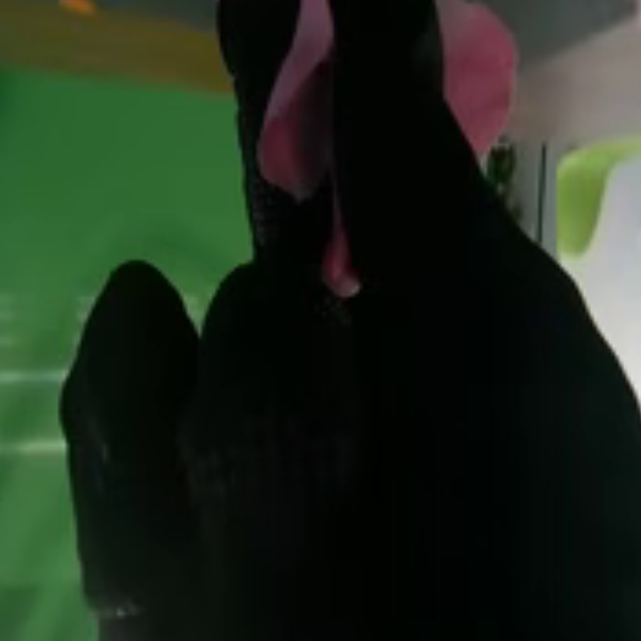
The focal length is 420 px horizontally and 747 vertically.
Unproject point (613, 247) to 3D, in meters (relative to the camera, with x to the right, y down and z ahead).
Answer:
(1.930, -0.272, 2.833)

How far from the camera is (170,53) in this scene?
0.300m

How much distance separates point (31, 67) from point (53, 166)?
0.053 meters

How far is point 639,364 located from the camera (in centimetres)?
300.2

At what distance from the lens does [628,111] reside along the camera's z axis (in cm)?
38.6

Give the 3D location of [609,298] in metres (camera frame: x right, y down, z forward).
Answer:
(1.954, -0.084, 2.904)

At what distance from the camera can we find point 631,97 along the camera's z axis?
1.165ft

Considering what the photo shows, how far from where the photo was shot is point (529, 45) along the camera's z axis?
27.3 cm

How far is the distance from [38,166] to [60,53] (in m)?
0.093

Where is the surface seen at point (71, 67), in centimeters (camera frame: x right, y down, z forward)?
(-20.4, -11.6, 32.6)

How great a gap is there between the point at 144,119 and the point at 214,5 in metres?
0.176

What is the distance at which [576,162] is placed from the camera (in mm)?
2628

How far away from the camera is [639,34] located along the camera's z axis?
25.7 centimetres

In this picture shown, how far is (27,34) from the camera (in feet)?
0.896

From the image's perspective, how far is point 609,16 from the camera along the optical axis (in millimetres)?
239
